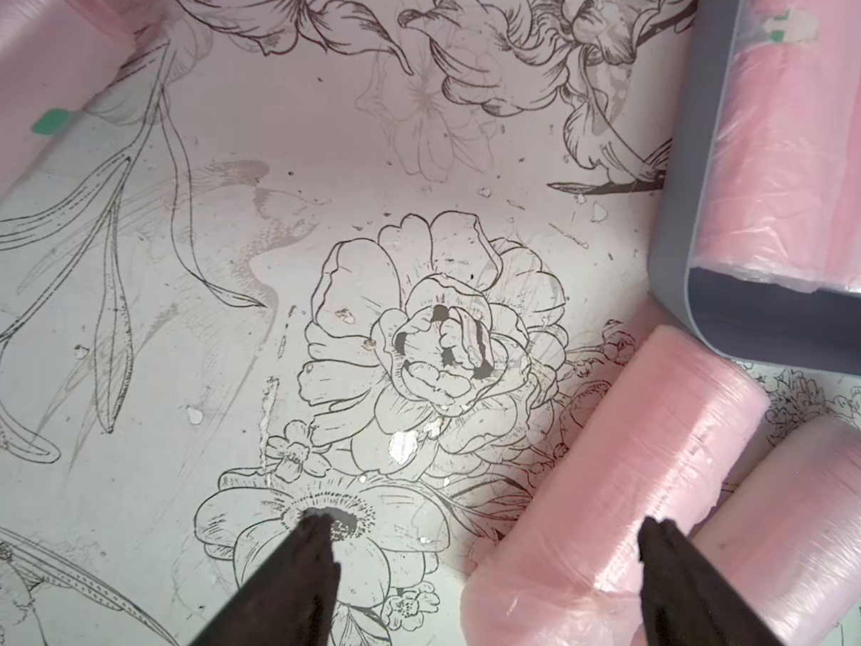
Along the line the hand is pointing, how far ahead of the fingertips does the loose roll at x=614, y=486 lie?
2.2 inches

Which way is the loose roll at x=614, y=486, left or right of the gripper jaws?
right

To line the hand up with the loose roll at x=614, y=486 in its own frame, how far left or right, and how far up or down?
right 1.7 inches, down 2.0 inches

